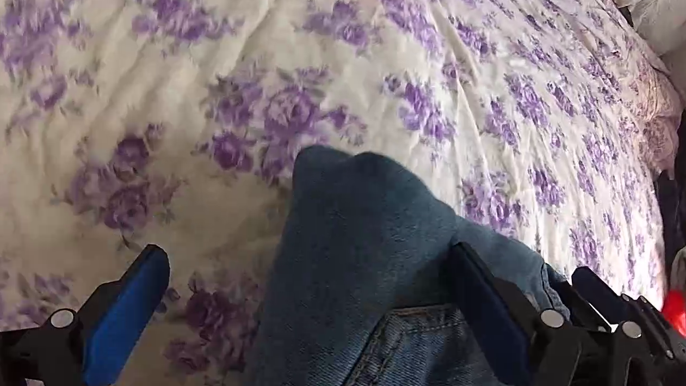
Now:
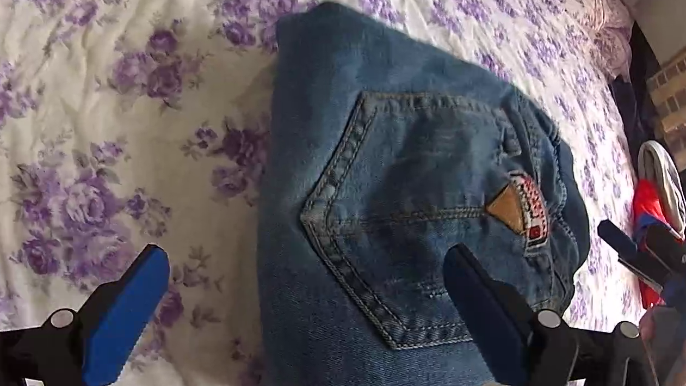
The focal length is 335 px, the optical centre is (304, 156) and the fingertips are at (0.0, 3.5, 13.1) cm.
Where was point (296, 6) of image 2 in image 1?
[315, 116]
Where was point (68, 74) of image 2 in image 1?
[24, 173]
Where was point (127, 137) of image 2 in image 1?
[75, 274]
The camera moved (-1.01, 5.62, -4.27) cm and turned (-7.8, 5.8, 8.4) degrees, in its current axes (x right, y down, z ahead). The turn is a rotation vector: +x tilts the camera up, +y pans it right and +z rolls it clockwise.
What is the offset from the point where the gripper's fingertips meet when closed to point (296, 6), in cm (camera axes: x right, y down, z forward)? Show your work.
Match in image 1: (315, 116)
Lens distortion: too large to triangulate
Depth by eye ≈ 20.4 cm
Right of the camera ≈ -0.6 cm
Down from the camera ≈ -9.8 cm
From the fingertips = (right, down, depth) − fingertips = (-0.6, -9.8, 20.4) − (0.0, 3.5, 13.1) = (-0.6, -13.3, 7.3) cm
Is that point where the fingertips would close? no
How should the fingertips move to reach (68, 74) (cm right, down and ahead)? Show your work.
Match in image 1: (24, 173)
Lens distortion: too large to triangulate
Depth by eye ≈ 14.1 cm
Right of the camera ≈ -12.5 cm
Down from the camera ≈ -4.3 cm
From the fingertips = (right, down, depth) − fingertips = (-12.5, -4.3, 14.1) − (0.0, 3.5, 13.1) = (-12.5, -7.8, 1.0) cm
Is that point where the fingertips would close? no
